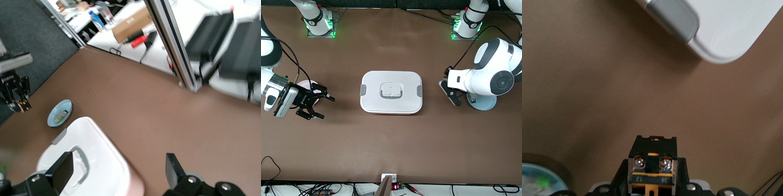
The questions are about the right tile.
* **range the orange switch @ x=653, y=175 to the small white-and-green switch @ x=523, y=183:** 34 cm
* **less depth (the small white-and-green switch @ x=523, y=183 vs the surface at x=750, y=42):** the surface at x=750, y=42
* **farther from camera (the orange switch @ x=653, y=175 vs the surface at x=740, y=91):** the surface at x=740, y=91
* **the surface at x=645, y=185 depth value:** 13 cm
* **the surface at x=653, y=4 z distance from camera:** 24 cm
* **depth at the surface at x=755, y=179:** 65 cm
